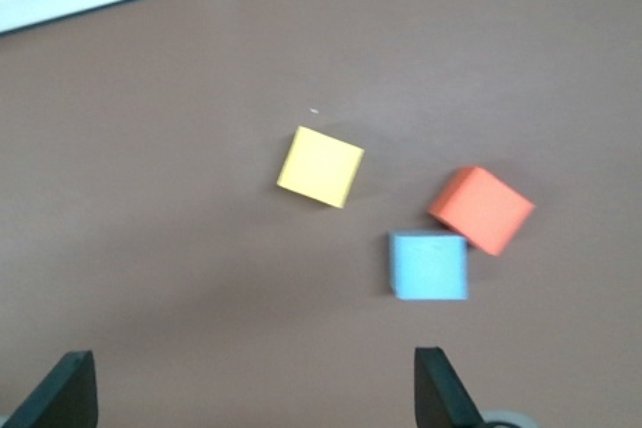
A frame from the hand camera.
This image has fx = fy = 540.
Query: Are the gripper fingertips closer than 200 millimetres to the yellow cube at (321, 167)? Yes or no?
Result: no
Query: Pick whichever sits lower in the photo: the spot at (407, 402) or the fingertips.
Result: the spot at (407, 402)
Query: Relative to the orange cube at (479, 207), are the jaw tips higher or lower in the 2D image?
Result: lower
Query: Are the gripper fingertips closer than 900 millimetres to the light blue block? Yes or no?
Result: yes
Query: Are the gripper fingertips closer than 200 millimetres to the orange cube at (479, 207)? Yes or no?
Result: no
